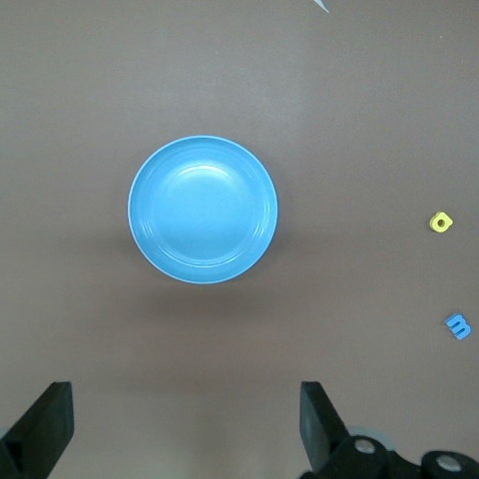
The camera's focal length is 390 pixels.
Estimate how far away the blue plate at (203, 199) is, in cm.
51.6
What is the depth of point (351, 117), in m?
0.51
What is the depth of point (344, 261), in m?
0.55
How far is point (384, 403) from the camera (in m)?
0.60
